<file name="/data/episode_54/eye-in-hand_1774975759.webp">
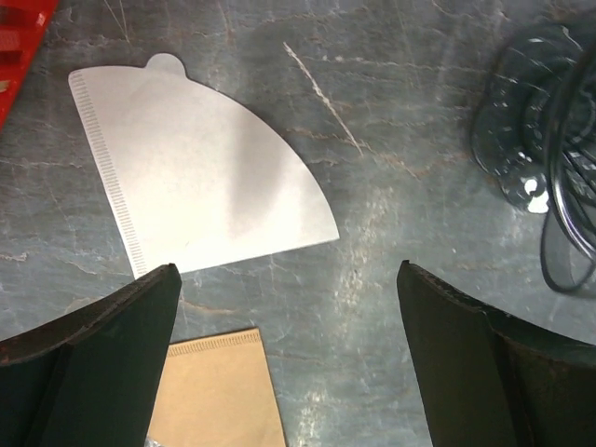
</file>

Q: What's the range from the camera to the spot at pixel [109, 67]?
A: 0.194 m
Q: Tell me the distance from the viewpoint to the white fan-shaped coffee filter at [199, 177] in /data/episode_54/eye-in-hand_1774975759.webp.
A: 0.213 m
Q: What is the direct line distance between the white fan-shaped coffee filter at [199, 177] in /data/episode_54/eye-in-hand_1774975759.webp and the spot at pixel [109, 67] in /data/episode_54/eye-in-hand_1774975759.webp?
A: 0.068 m
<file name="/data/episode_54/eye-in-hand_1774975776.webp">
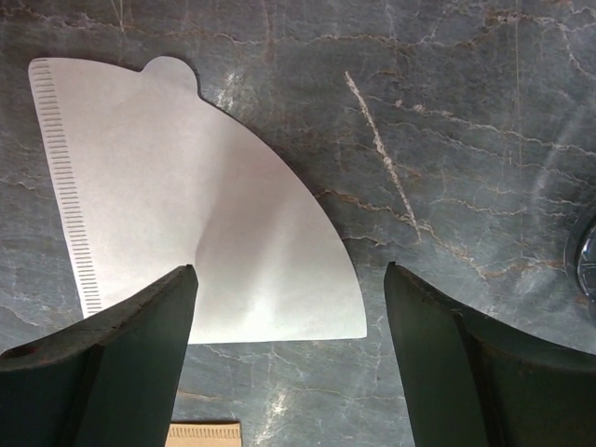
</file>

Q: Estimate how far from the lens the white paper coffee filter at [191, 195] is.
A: 0.150 m
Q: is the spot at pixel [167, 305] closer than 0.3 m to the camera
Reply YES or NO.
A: YES
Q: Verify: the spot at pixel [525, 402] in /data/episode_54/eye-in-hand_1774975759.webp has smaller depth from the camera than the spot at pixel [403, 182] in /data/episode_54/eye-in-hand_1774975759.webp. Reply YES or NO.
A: YES
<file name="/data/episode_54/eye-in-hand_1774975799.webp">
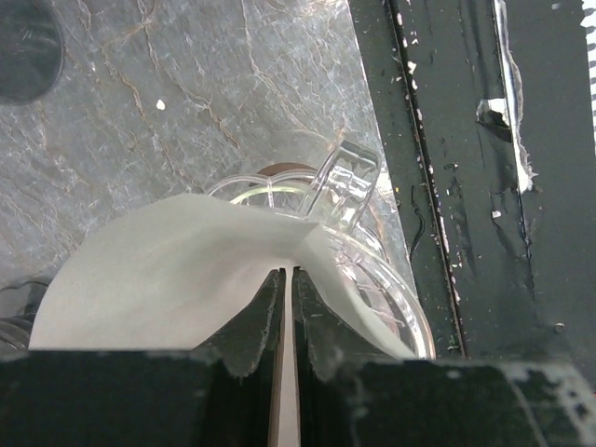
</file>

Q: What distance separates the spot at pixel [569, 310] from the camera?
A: 0.332 m
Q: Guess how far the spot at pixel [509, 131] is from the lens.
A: 0.287 m
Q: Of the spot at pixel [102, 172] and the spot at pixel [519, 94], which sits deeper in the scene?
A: the spot at pixel [102, 172]
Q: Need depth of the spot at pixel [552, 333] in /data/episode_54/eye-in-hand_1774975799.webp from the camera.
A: 0.341 m
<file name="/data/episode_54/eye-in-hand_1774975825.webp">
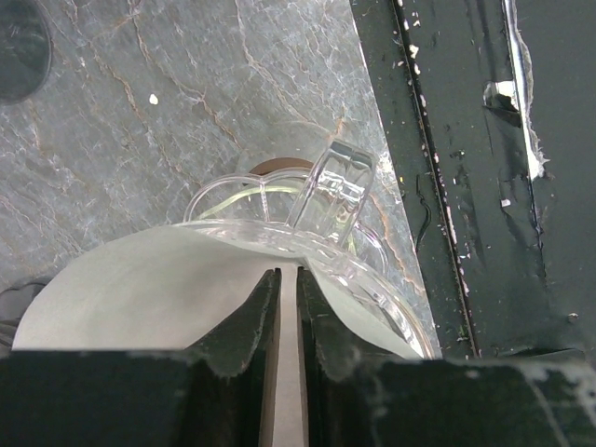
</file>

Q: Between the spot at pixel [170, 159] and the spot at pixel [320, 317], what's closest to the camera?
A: the spot at pixel [320, 317]
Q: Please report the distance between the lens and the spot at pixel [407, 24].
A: 0.259 m
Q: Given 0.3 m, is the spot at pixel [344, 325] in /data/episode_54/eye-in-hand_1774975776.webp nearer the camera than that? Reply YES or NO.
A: YES
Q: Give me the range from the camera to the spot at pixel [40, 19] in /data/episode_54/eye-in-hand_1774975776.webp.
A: 0.130 m
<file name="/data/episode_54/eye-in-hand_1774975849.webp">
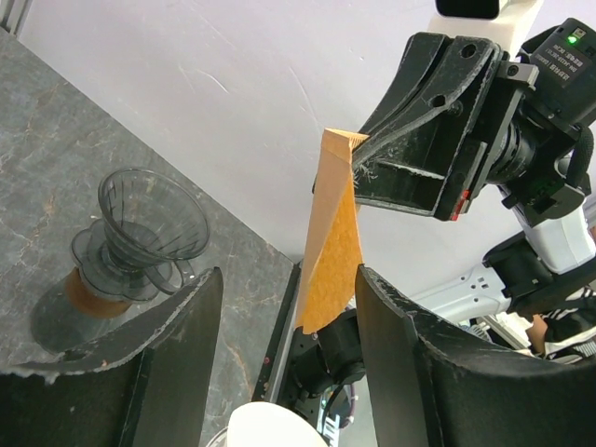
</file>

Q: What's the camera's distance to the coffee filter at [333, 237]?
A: 0.192 m
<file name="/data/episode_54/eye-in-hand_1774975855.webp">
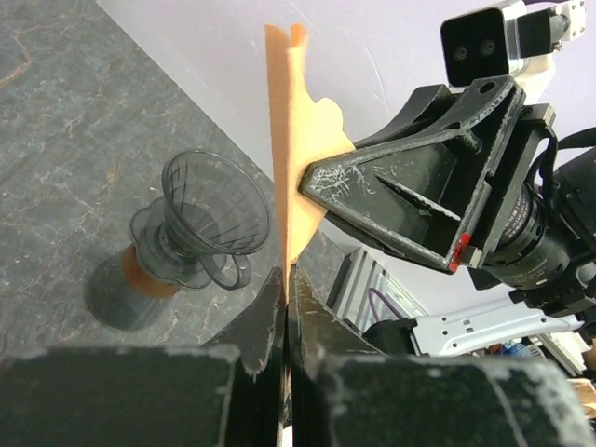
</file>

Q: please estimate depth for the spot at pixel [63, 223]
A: 0.452 m
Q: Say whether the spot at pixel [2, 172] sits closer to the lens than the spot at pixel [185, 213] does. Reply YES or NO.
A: NO
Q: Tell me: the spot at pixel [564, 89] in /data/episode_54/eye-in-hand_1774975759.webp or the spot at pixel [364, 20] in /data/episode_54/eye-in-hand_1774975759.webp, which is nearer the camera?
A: the spot at pixel [564, 89] in /data/episode_54/eye-in-hand_1774975759.webp
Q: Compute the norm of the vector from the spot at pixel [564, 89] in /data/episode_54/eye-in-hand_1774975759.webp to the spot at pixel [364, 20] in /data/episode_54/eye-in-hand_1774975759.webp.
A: 0.097 m
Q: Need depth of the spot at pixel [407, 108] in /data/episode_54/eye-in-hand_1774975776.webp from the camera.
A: 0.137 m
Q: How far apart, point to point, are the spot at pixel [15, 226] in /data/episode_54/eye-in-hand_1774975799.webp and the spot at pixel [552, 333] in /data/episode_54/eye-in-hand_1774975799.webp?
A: 0.469 m
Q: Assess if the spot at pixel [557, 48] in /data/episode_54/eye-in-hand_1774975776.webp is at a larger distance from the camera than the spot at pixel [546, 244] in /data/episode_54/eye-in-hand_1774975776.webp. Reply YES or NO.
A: NO
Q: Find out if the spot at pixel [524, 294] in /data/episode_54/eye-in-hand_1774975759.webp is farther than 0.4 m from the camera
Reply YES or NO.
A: NO
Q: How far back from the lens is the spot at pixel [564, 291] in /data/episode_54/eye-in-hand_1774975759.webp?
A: 0.239 m
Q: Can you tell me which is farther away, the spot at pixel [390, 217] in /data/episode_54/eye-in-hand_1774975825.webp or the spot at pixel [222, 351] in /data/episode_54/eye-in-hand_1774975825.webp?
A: the spot at pixel [390, 217] in /data/episode_54/eye-in-hand_1774975825.webp
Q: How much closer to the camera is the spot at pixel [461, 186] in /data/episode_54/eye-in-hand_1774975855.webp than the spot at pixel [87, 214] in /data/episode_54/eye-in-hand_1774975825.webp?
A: 0.129 m
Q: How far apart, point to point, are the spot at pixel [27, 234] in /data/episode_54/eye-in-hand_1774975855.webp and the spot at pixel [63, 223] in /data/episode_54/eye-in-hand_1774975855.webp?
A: 0.040 m
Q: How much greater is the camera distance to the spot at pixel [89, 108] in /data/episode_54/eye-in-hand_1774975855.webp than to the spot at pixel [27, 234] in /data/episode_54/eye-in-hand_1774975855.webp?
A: 0.145 m
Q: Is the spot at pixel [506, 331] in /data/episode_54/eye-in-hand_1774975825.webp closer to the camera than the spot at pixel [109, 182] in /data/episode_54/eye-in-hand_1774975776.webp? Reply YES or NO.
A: NO
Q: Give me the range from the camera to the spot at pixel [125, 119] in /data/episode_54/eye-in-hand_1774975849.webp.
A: 0.764 m
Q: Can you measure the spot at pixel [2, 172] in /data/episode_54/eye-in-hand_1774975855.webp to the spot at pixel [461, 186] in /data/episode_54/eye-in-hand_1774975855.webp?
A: 0.472 m
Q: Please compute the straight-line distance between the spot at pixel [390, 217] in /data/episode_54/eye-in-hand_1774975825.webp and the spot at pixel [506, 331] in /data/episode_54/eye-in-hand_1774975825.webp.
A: 0.144 m
